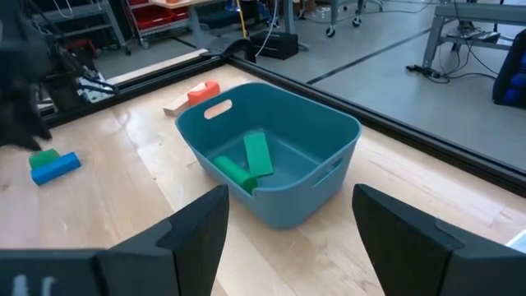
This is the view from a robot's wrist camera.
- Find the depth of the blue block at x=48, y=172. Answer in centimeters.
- Looks like 38.1 cm.
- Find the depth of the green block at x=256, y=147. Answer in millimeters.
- The green block at x=256, y=147 sits about 361 mm away.
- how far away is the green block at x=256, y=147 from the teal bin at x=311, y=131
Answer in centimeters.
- Just about 7.5 cm.
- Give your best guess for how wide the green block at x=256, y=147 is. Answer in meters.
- roughly 0.030 m
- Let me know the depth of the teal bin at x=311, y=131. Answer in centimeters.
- Roughly 34.5 cm.
